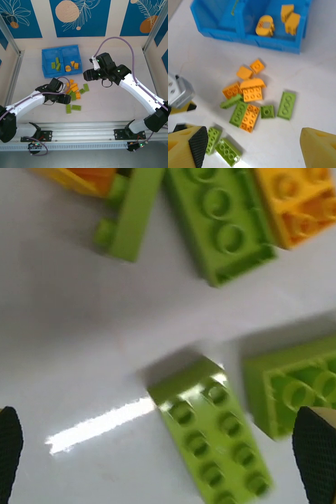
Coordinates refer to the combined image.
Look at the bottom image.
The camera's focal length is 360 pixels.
Q1. Which way and how far, horizontally and vertically, to line the fingers up with the lime green brick @ x=218, y=434? Use inches.
A1. right by 1.0, down by 1.8

Q2. How much approach distance remains between the fingertips and the lime green brick @ x=218, y=434? Use inches.
A2. 1.6

